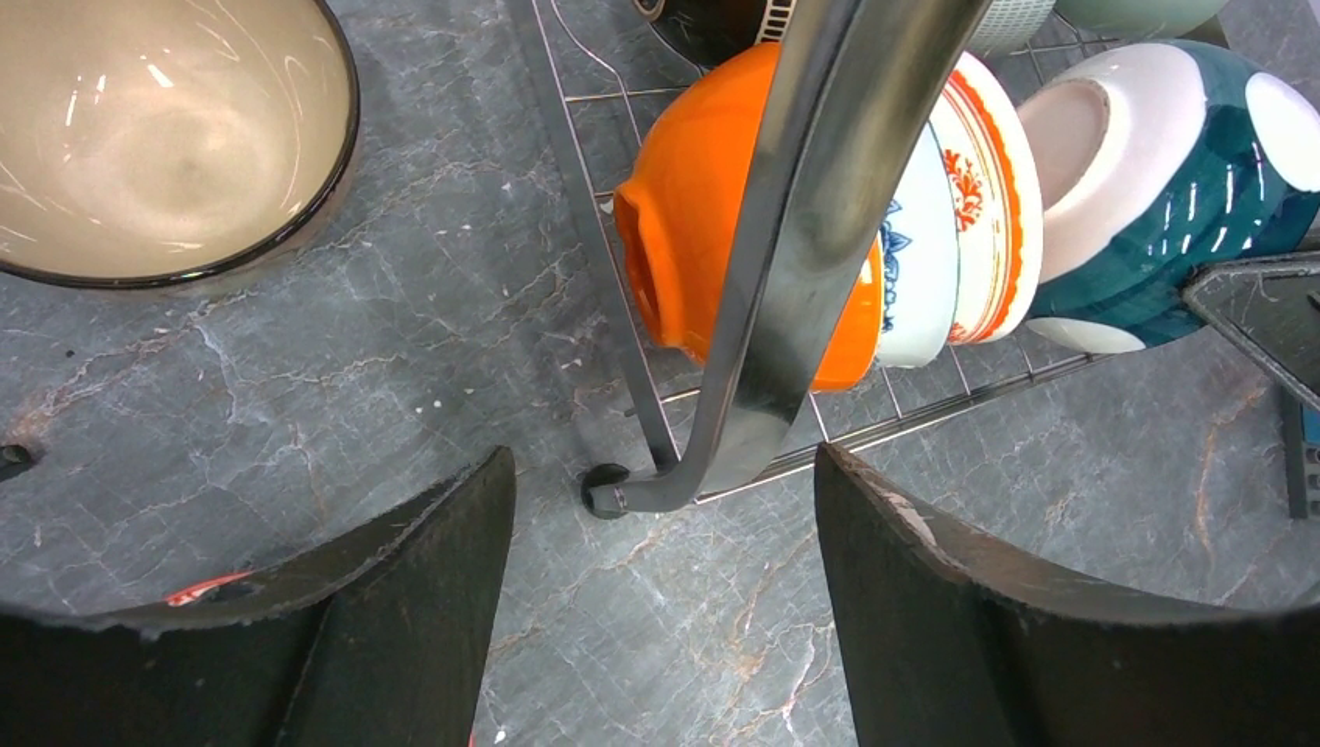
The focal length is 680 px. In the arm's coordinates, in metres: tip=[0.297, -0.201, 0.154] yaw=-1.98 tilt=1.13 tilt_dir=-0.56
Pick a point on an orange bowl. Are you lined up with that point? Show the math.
Orange bowl: at (681, 193)
Going straight down, the gripper lands at: (569, 492)
Offset right in the picture ≈ 0.014 m
Offset up in the picture ≈ 0.078 m
Picture right, in the arm's axes = (cos(yaw), sin(yaw)) = (cos(-1.98), sin(-1.98)) = (-0.398, -0.917)
Picture up, in the arm's axes = (-sin(yaw), cos(yaw)) = (0.917, -0.398)
Move = offset right · picture right + offset up · picture up = 0.014 · (-0.398, -0.917) + 0.078 · (0.917, -0.398) = (0.066, -0.044) m
Goal = tip + move = (0.297, -0.201) + (0.066, -0.044) = (0.363, -0.245) m
Distance to move = √(0.066² + (-0.044)²) = 0.079 m
Lined up (within 0.02 m)? 0.079 ≥ 0.02, so no
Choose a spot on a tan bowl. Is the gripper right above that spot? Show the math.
Tan bowl: at (181, 100)
Going straight down, the gripper lands at: (569, 492)
Offset right in the picture ≈ -0.151 m
Offset up in the picture ≈ 0.143 m
Picture right, in the arm's axes = (cos(yaw), sin(yaw)) = (cos(-1.98), sin(-1.98)) = (-0.398, -0.917)
Picture up, in the arm's axes = (-sin(yaw), cos(yaw)) = (0.917, -0.398)
Move = offset right · picture right + offset up · picture up = -0.151 · (-0.398, -0.917) + 0.143 · (0.917, -0.398) = (0.191, 0.082) m
Goal = tip + move = (0.297, -0.201) + (0.191, 0.082) = (0.488, -0.119) m
Distance to move = √(0.191² + 0.082²) = 0.208 m
Lined up (within 0.02 m)? 0.208 ≥ 0.02, so no
